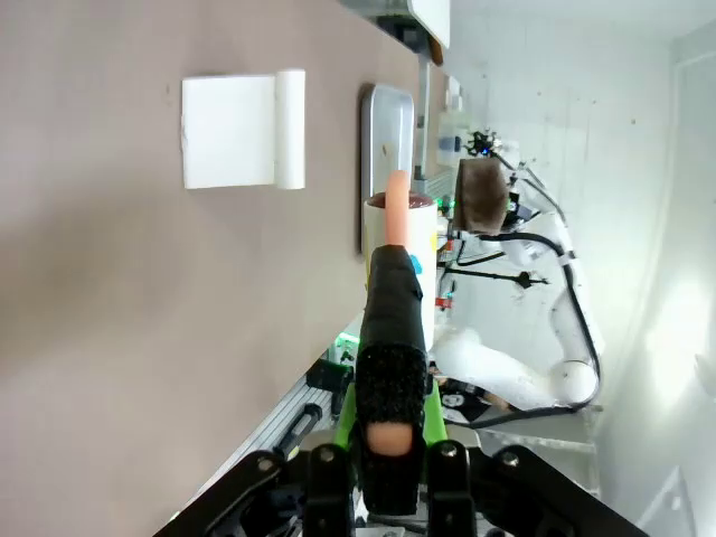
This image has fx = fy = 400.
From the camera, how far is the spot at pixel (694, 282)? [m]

about 2.346 m

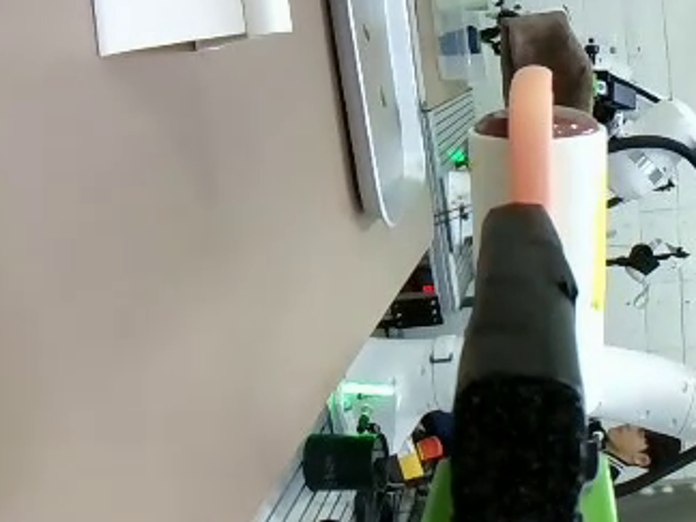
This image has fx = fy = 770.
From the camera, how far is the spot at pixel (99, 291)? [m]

about 0.406 m

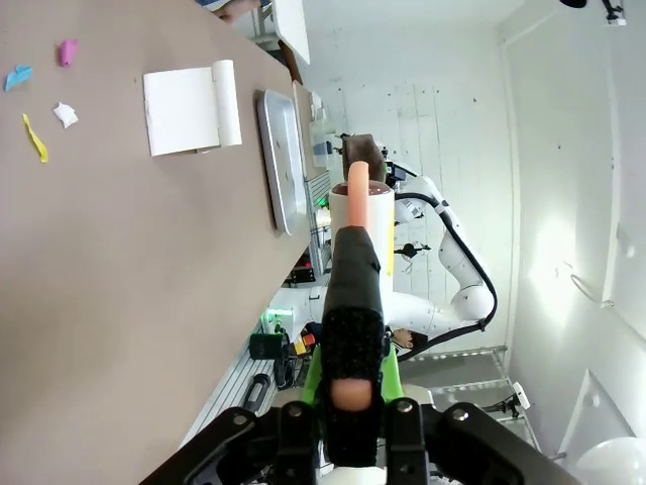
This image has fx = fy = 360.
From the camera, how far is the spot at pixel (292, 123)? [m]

about 1.046 m

